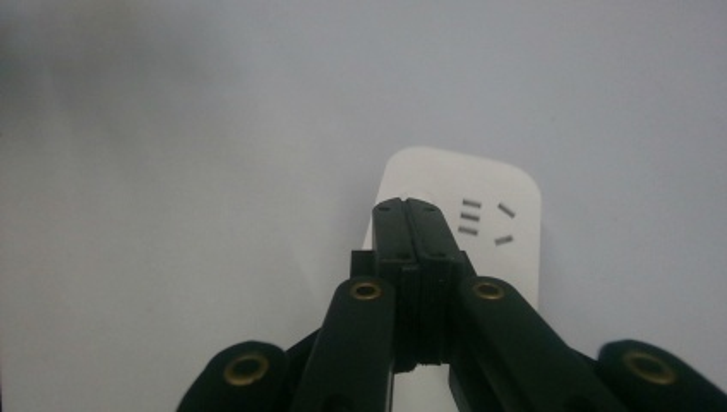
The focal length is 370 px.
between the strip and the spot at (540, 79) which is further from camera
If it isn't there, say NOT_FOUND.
spot at (540, 79)

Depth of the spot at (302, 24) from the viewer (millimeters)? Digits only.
258

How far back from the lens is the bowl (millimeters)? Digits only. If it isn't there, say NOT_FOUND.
NOT_FOUND

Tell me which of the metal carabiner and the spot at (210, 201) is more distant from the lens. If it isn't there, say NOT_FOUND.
NOT_FOUND

